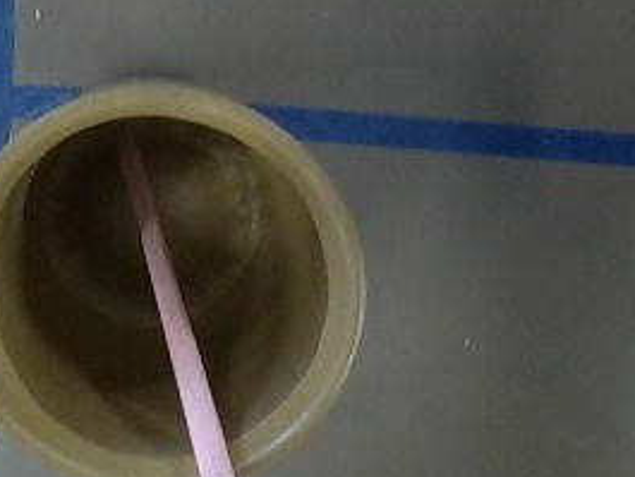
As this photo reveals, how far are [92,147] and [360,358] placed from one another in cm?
10.2

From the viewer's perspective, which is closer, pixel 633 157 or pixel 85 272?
pixel 85 272

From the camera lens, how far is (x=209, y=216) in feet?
1.048

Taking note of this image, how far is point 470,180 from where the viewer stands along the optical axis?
0.332 m

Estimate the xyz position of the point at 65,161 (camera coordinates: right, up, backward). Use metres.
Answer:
(-0.071, 0.022, -0.309)

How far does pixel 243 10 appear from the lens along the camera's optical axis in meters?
0.310

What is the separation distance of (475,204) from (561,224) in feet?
0.087

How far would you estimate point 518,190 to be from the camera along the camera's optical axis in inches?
13.18

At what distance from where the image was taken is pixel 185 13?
30.8cm

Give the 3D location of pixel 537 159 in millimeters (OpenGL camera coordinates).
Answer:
(62, 23, -334)

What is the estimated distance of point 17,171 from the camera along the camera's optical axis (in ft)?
0.754

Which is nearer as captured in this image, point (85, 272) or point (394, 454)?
point (85, 272)

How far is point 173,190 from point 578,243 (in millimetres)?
120

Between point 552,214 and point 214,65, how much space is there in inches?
4.25

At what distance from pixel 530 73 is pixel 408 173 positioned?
44 millimetres

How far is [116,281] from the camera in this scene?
31.6cm

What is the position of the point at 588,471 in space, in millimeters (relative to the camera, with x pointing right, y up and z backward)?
(83, -72, -359)

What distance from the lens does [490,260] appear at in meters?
0.338

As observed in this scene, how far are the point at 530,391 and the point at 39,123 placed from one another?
0.608 ft

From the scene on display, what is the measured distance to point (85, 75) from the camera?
12.11 inches
